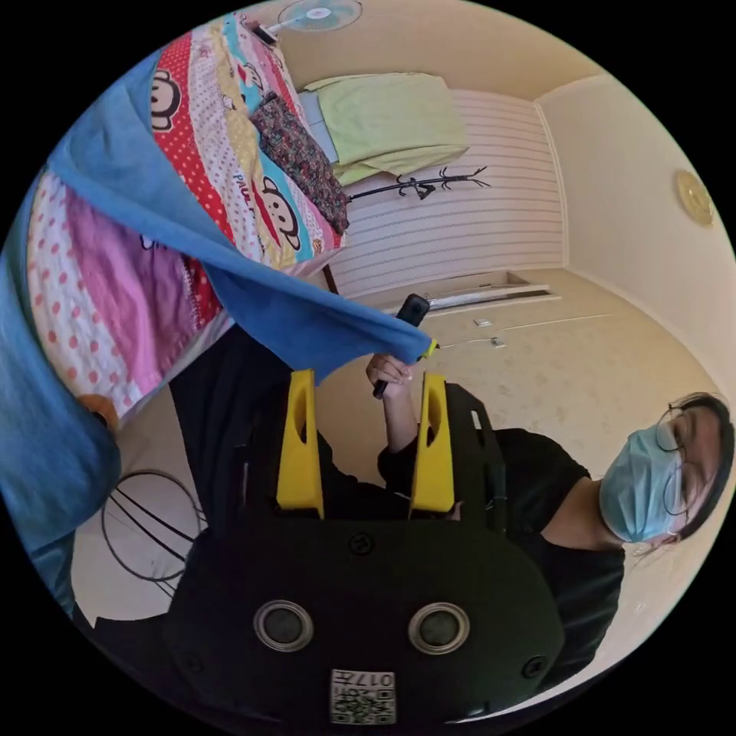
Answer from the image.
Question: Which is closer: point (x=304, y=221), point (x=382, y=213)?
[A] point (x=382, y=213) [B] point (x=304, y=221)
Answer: B

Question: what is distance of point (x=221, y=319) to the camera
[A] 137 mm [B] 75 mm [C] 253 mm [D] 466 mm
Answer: C

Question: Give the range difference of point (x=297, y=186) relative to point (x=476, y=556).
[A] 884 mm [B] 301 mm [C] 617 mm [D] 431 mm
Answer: D

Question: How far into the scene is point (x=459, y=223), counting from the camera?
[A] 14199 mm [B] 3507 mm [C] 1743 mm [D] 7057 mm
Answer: C

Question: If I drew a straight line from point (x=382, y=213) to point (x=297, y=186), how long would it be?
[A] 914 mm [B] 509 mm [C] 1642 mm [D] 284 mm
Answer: C

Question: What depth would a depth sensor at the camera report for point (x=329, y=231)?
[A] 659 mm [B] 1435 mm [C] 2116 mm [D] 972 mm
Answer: A

